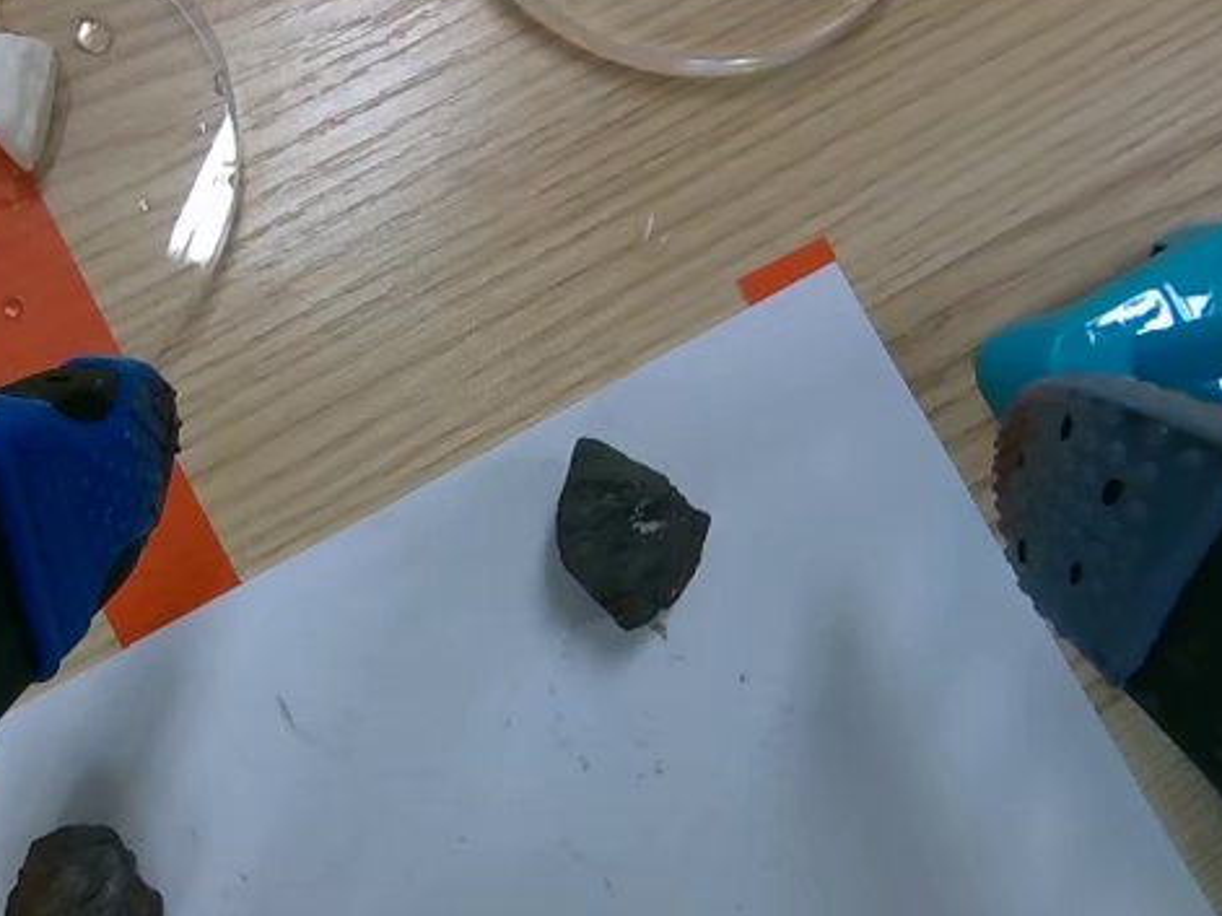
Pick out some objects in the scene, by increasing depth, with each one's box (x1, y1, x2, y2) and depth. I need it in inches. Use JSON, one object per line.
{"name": "dark rock", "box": [555, 439, 711, 631], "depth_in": 6.0}
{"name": "orange tape", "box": [739, 239, 835, 304], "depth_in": 7.2}

